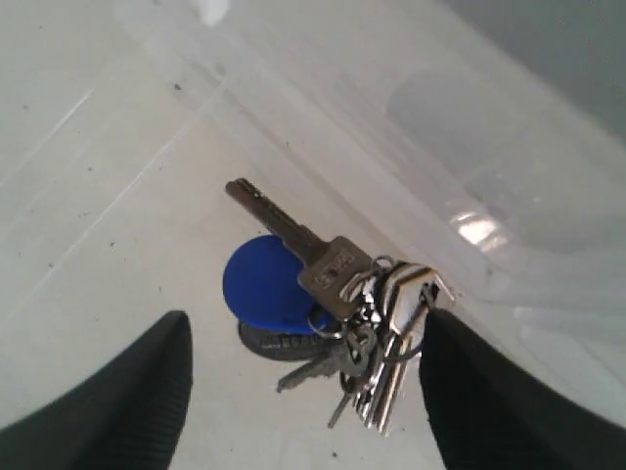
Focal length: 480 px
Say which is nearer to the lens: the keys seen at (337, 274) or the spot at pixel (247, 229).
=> The keys seen at (337, 274) is closer.
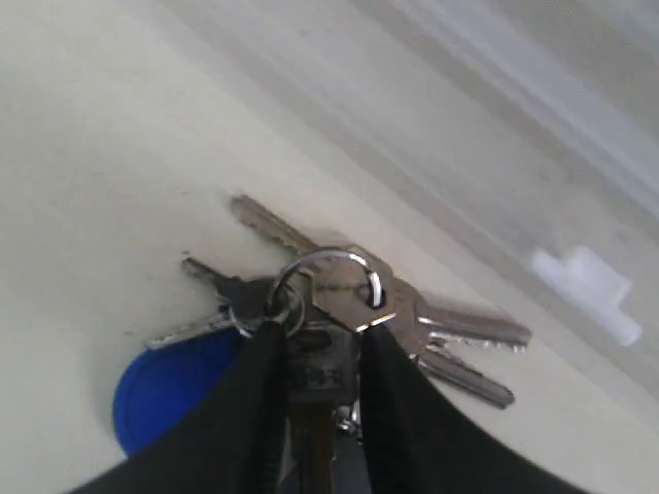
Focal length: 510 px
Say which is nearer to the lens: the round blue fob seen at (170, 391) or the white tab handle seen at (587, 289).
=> The round blue fob is closer.
